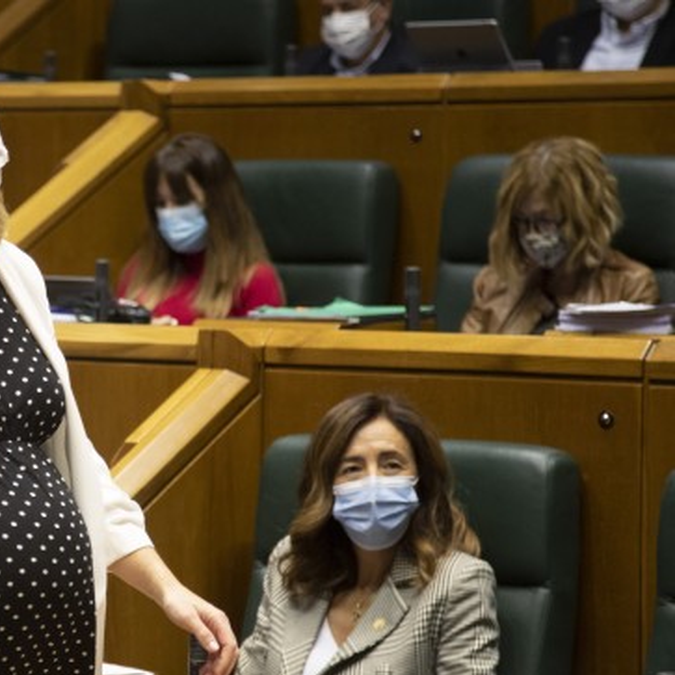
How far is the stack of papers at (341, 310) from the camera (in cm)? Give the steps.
Edges: (261, 307), (431, 317)
Actual size across the line of sight ≈ 21.8 cm
Size in pixels = √((431 − 261)² + (317 − 307)²) = 170 px
Focal length ≈ 4330 px
Depth = focal length × actual size ÷ size in pixels = 4330 × 21.8 ÷ 170 = 555.3 cm
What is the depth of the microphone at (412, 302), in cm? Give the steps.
Edges: (412, 265), (412, 330)
Actual size across the line of sight ≈ 8.1 cm
Size in pixels = 330 − 265 = 65 px
Depth = focal length × actual size ÷ size in pixels = 4330 × 8.1 ÷ 65 = 539.6 cm
